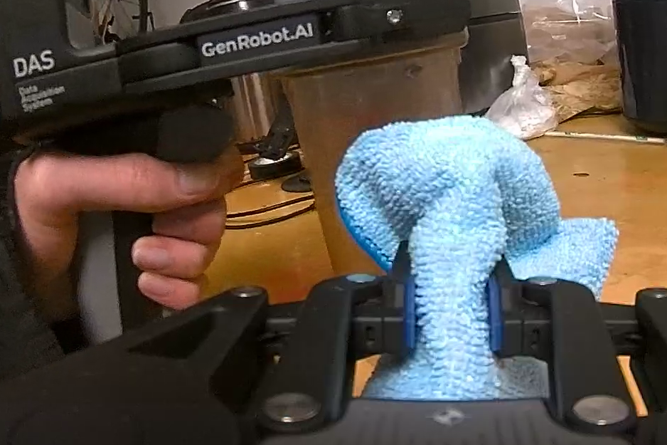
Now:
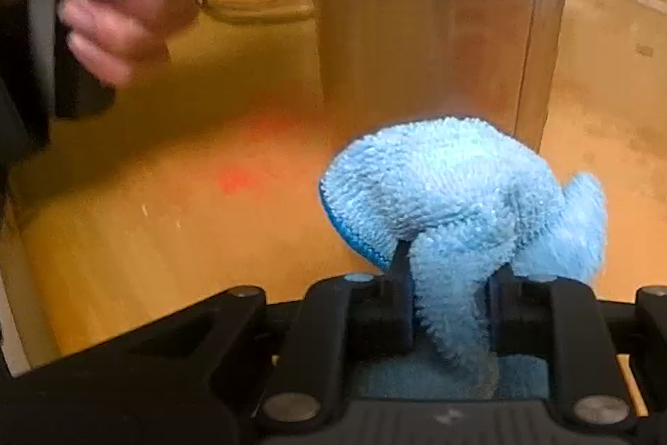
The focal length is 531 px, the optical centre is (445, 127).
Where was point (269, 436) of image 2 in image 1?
on the gripper
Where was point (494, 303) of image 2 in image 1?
on the gripper
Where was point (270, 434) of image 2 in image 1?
on the gripper
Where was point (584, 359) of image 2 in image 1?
on the gripper
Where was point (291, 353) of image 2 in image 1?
on the gripper
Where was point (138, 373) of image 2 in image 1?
on the gripper
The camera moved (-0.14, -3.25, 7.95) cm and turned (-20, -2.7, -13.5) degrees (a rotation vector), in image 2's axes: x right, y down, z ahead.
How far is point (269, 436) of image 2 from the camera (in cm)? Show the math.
Match in image 1: it moves with the camera, so can't triangulate
Estimated depth ≈ 5.0 cm
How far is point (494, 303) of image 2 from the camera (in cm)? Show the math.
Match in image 1: it moves with the camera, so can't triangulate
Estimated depth ≈ 10.0 cm
